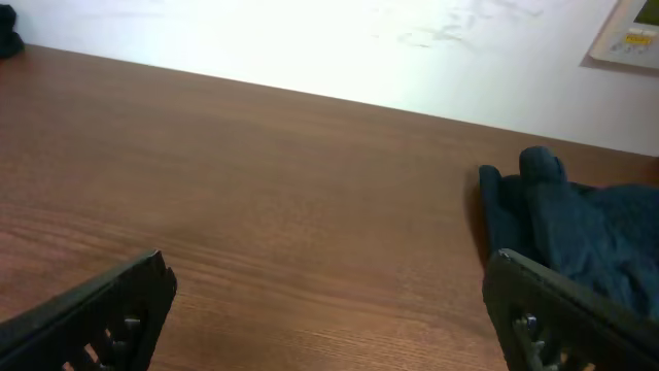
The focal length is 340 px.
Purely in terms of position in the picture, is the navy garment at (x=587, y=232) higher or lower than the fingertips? The navy garment at (x=587, y=232) is higher in the picture.
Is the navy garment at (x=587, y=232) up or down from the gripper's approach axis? It's down.
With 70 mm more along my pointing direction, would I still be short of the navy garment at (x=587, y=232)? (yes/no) Yes.
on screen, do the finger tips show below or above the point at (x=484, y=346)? In the image, the finger tips are above the point at (x=484, y=346).
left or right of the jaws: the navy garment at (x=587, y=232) It's right for the navy garment at (x=587, y=232).
